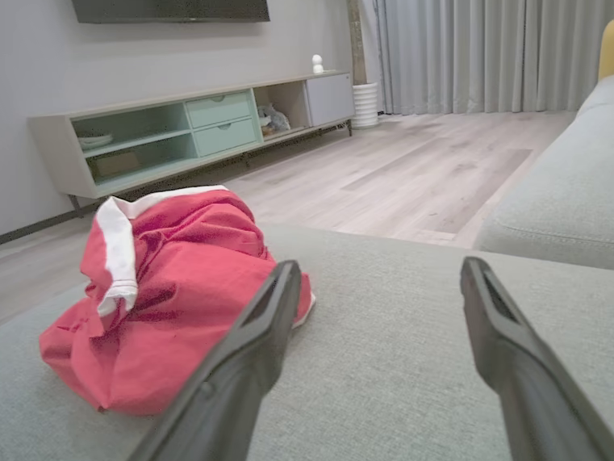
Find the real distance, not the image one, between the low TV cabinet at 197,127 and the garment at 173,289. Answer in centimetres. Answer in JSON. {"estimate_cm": 200.9}
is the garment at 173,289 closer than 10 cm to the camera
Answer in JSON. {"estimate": false}
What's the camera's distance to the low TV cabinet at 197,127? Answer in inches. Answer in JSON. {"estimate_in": 85.5}
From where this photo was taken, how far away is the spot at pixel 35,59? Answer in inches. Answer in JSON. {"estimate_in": 75.6}
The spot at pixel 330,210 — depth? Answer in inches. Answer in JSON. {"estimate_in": 65.6}
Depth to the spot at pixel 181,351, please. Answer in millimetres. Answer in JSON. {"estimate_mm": 281}
